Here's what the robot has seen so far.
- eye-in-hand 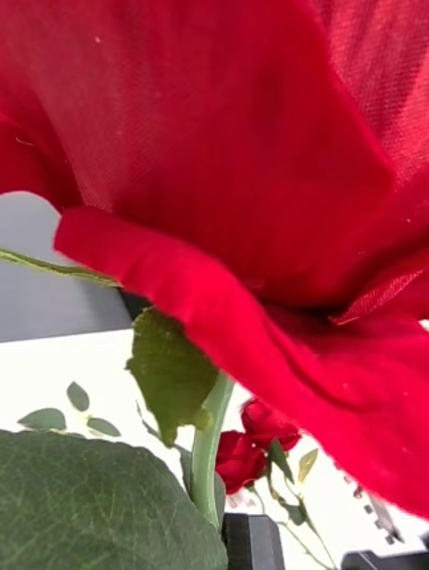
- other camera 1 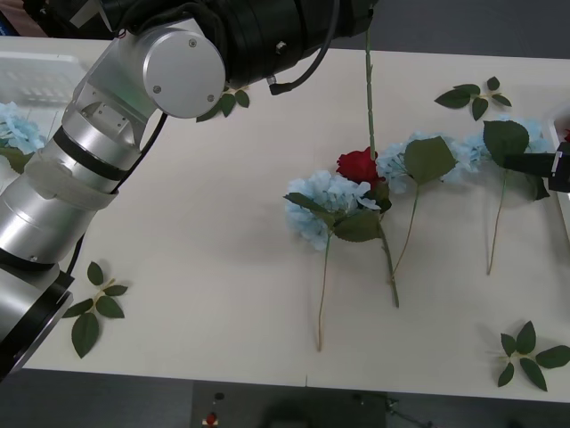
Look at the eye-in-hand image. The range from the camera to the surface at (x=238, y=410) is 67.9 cm.
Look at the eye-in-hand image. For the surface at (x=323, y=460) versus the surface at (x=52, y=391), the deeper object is the surface at (x=323, y=460).
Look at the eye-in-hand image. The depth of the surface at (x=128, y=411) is 67.5 cm.
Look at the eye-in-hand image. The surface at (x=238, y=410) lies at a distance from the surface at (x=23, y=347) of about 27.9 cm.
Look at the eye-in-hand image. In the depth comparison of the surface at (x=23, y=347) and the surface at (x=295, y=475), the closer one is the surface at (x=23, y=347).
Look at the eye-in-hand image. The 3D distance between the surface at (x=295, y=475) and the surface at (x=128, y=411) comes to 30.7 cm.
